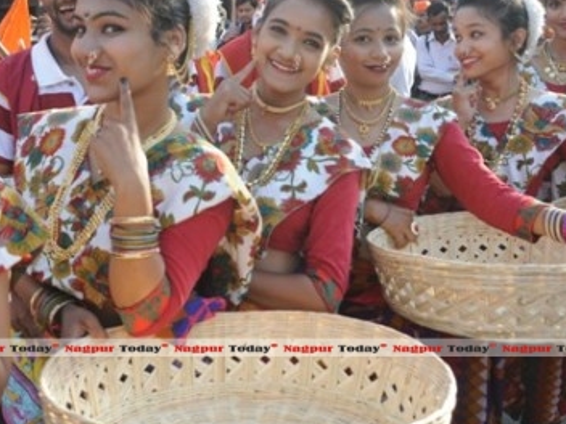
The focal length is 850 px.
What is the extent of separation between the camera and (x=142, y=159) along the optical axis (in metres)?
1.56

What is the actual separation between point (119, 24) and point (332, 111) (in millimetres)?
833

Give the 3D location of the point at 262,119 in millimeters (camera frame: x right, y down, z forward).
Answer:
(-53, -240, 2194)

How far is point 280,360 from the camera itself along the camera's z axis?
75.2 inches

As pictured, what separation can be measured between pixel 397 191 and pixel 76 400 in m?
1.12

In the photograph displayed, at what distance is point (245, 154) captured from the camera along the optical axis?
2.15m

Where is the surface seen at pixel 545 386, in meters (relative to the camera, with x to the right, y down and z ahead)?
(0.90, 0.60, 2.99)

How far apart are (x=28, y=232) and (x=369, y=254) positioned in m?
1.10

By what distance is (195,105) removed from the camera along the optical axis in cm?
231

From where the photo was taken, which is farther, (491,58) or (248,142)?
(491,58)

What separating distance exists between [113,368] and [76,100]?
48.2 inches

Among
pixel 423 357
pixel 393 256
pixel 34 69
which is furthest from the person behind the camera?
pixel 34 69

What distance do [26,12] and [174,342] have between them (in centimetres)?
359

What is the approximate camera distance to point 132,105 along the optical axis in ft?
5.65

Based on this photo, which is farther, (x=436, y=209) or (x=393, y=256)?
(x=436, y=209)

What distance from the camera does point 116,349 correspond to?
168 cm

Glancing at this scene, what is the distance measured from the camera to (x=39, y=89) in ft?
8.89

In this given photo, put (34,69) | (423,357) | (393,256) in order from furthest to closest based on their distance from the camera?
(34,69)
(393,256)
(423,357)

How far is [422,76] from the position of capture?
7.31 metres

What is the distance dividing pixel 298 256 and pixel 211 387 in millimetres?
382

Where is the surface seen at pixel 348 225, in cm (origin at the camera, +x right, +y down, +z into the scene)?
(15, 3, 202)

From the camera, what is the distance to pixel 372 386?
5.98ft
